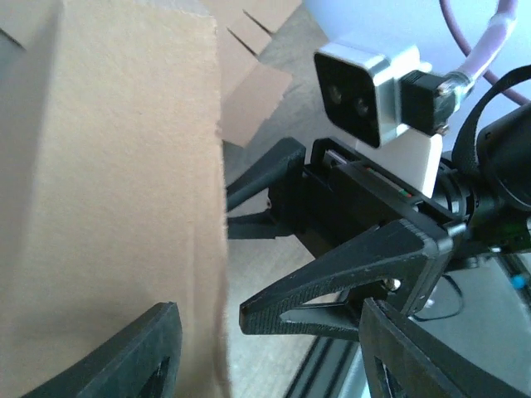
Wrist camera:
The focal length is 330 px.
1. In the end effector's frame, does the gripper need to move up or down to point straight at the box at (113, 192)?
up
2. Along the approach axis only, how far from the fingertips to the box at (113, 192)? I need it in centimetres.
3.2 centimetres
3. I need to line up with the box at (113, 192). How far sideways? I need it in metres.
0.055 metres to the left
